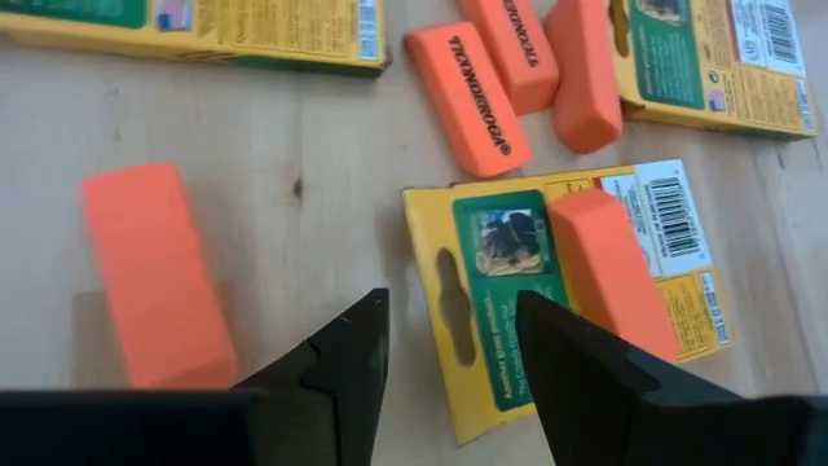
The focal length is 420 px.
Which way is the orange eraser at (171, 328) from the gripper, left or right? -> left
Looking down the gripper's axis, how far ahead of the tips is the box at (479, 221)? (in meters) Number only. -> 0.025
